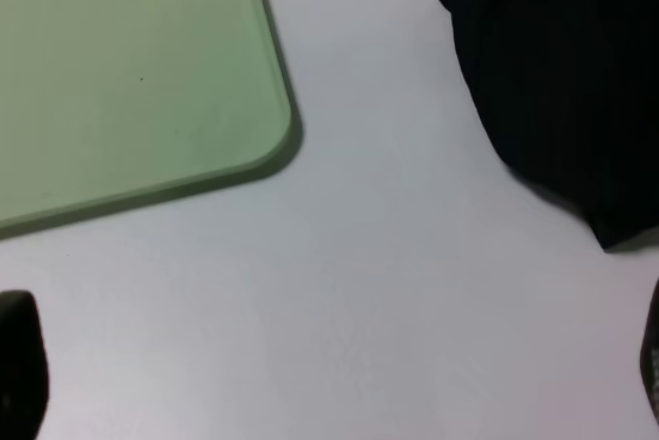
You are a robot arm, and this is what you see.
To be in line with the pale green plastic tray @ x=82, y=23, the fingertips should slide 14.3 centimeters to the left.
Along the gripper's pointing direction, the pale green plastic tray @ x=82, y=23 lies ahead of the fingertips by 34.1 centimeters.
